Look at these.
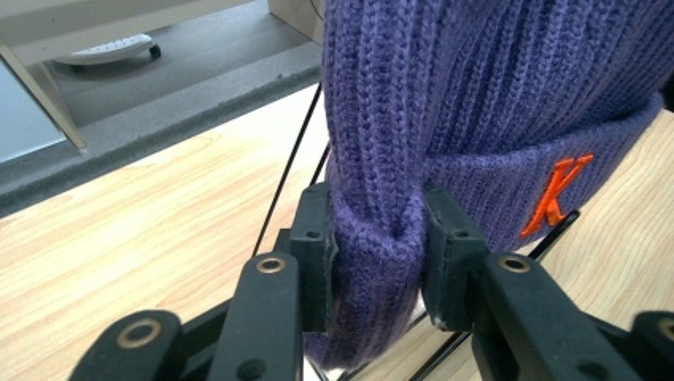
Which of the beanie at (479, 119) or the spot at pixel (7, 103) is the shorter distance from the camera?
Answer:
The beanie at (479, 119).
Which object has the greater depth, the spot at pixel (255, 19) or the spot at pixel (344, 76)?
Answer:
The spot at pixel (255, 19).
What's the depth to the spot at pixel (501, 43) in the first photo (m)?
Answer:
0.083m.
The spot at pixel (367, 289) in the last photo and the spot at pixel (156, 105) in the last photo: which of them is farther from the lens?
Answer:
The spot at pixel (156, 105) in the last photo.
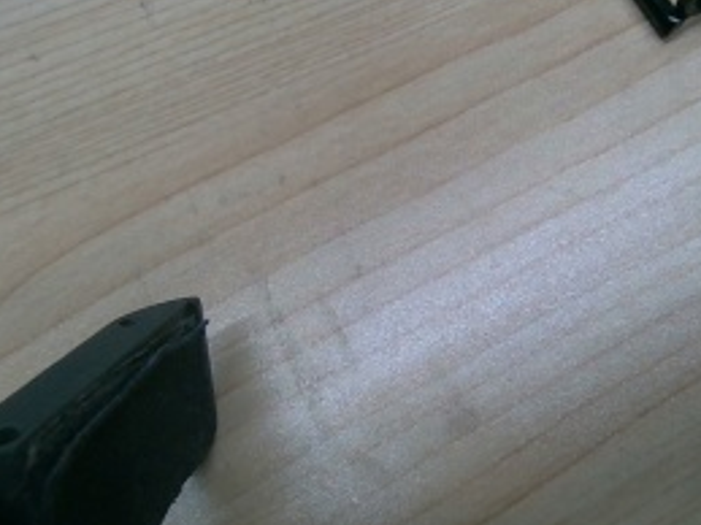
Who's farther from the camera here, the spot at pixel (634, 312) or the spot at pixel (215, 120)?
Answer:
The spot at pixel (215, 120).
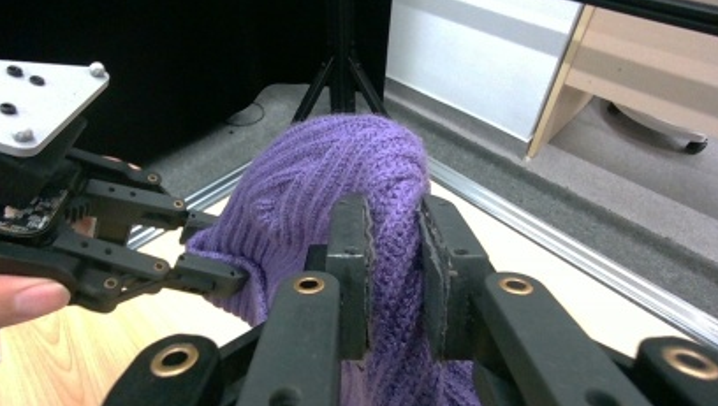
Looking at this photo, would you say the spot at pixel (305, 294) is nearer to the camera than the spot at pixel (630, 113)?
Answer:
Yes.
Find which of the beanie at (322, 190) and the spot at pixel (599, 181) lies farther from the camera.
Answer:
The spot at pixel (599, 181).
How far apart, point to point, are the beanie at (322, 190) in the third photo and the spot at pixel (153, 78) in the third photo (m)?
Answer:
1.318m.
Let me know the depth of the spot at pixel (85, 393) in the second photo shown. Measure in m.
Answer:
0.066m.
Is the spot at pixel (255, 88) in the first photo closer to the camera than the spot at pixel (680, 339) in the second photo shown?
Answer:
No.
